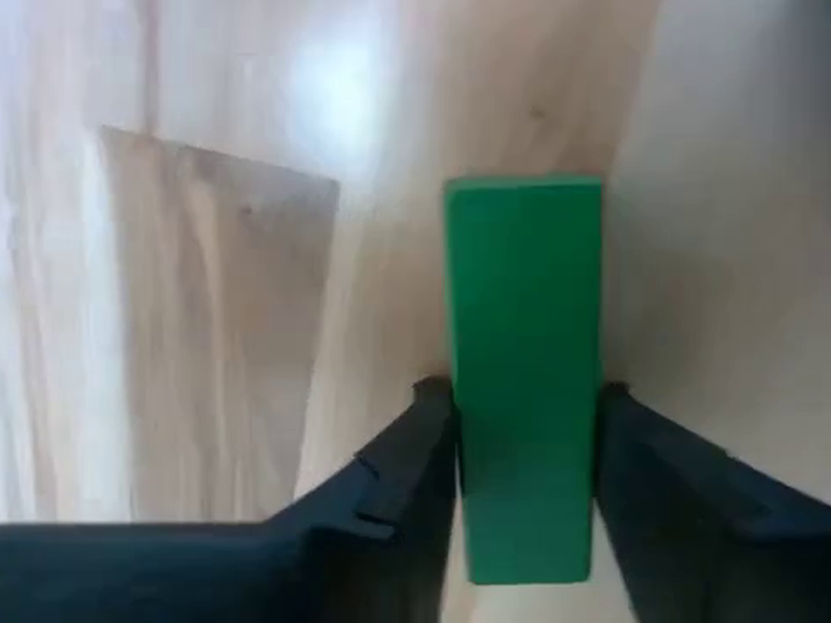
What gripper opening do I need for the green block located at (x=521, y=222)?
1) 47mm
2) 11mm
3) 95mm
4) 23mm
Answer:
4)
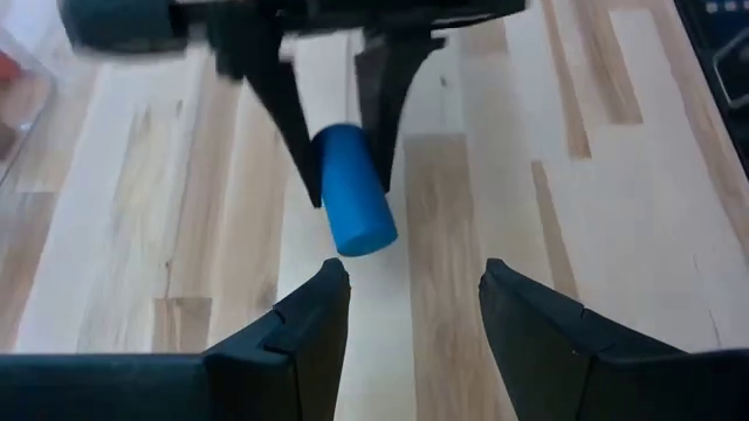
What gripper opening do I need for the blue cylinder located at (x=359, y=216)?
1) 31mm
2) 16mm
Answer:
1)
